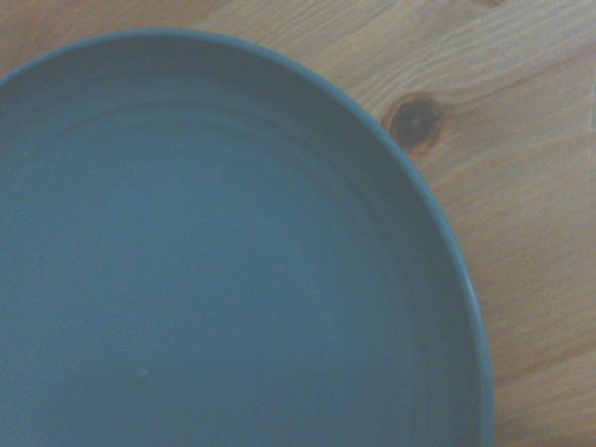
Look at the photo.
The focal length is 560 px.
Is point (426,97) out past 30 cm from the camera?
no
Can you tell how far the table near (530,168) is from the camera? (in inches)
5.6 in
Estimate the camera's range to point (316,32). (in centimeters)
16.8 cm
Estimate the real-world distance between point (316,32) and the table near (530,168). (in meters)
0.073 m
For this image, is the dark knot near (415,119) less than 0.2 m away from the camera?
yes
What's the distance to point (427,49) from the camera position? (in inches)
6.1 in
